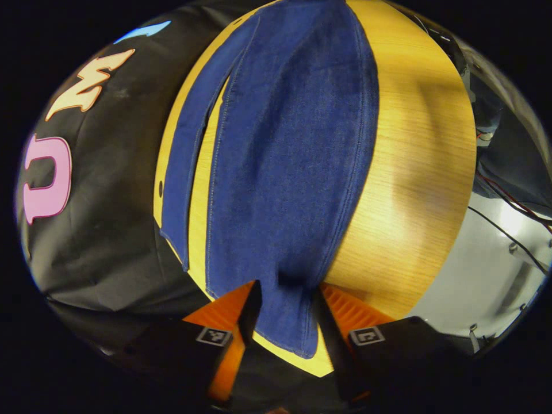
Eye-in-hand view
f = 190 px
Along the camera's viewing axis, pixel x=332, y=318 is 0.085 m out.
The difference in camera distance, pixel x=215, y=195 minus pixel x=391, y=169, is 0.127 m.
Judging by eye, pixel x=287, y=209 is 0.149 m from the camera.
The camera is separated from pixel x=293, y=179 by 0.143 m.
